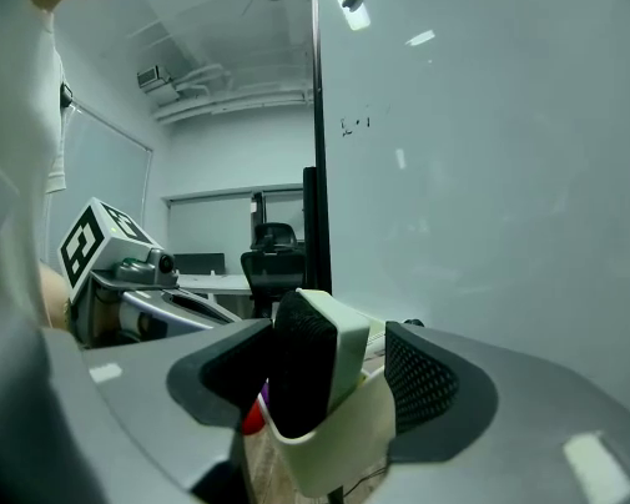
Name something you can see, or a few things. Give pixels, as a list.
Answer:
- eraser (303, 362)
- box (341, 444)

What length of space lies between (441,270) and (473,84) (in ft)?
0.383

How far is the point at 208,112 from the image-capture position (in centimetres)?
200.2

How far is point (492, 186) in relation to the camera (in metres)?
0.070

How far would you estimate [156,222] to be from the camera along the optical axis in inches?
86.33

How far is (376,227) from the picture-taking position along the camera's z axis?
148 mm

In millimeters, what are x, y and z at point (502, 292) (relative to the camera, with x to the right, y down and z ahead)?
(94, 23, 70)

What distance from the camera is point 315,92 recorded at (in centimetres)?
22.0

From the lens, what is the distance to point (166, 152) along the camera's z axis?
86.53 inches

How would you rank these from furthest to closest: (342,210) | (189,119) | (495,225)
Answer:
(189,119), (342,210), (495,225)

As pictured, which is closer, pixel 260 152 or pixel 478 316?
pixel 478 316

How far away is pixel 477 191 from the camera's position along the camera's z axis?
7.7 centimetres

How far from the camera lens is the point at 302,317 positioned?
87 millimetres

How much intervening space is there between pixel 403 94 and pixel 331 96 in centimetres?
12.1

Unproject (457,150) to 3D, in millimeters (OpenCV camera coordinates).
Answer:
(83, -58, 83)

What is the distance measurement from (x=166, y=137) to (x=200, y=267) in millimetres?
2041

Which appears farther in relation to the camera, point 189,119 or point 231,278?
point 189,119

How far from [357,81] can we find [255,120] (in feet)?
8.673
